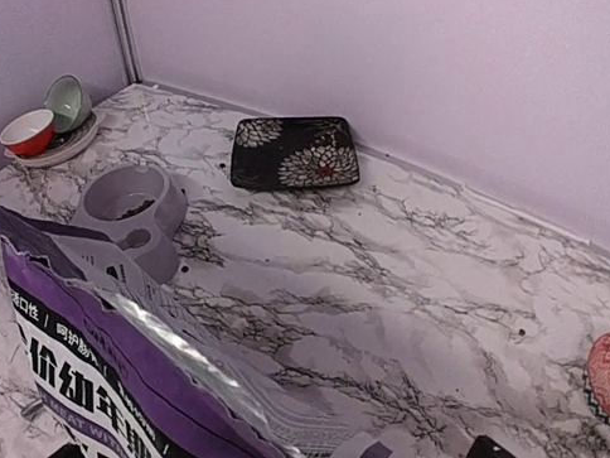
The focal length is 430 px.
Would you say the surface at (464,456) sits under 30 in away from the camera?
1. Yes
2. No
1. Yes
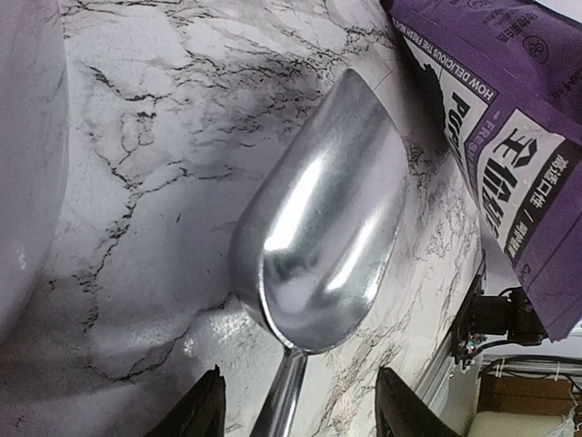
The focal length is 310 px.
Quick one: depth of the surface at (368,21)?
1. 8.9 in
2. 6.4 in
1. 8.9 in
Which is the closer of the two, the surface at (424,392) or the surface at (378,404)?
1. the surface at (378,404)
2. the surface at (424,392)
1. the surface at (378,404)
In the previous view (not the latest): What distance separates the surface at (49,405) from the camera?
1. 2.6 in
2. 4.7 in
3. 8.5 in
3. 8.5 in
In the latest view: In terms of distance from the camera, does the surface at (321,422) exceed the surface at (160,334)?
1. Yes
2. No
1. Yes
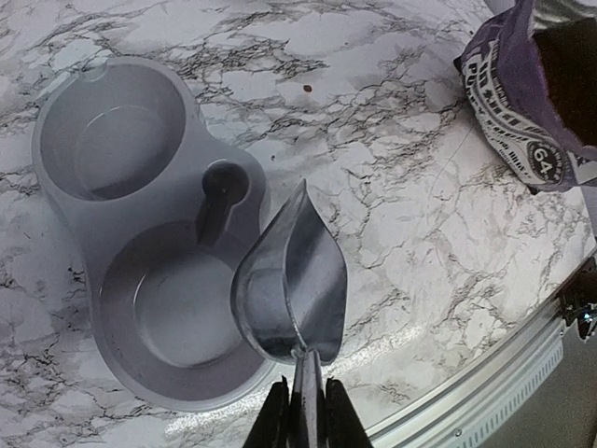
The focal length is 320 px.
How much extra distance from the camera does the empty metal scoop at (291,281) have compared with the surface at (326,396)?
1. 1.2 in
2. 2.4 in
1. 1.2 in
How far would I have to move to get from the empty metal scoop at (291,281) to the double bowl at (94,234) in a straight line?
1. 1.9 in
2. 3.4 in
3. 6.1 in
3. 6.1 in
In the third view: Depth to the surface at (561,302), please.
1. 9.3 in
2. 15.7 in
2. 15.7 in
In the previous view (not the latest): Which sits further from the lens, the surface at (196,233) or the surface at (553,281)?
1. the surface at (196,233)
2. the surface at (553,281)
2. the surface at (553,281)
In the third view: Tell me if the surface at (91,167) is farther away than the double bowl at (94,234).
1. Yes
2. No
1. Yes
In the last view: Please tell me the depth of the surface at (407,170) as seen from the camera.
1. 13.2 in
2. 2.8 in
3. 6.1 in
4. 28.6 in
1. 13.2 in
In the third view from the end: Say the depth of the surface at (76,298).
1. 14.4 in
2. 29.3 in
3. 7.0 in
3. 7.0 in
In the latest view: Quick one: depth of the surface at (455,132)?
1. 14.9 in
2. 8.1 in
1. 14.9 in
